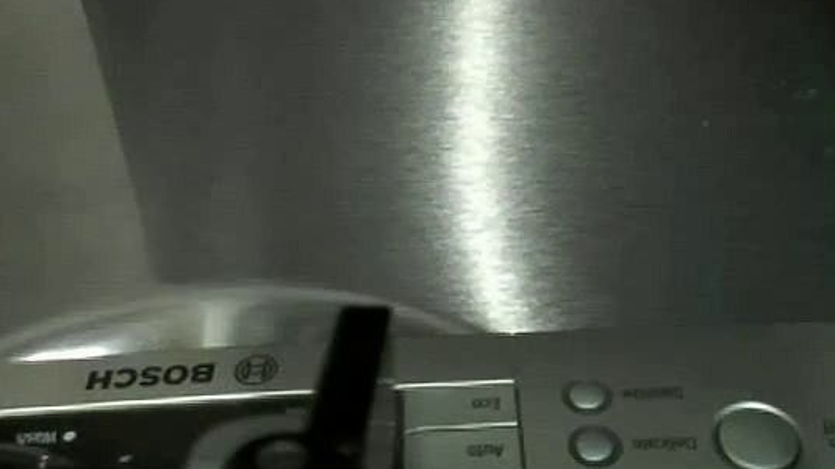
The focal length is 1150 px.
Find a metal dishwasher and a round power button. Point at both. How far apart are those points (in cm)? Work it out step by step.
Metal dishwasher: at (318, 53), depth ~ 51.6 cm
Round power button: at (757, 436), depth ~ 28.8 cm
Offset across the image ~ 19.4 cm
Depth offset = 51.6 - 28.8 = 22.8 cm
Straight-line distance = sqrt(offset across the image**2 + depth offset**2) = sqrt(19.4**2 + 22.8**2) = 29.9 cm
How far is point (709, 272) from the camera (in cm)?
36.5
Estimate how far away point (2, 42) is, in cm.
54.3
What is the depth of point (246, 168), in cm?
43.4
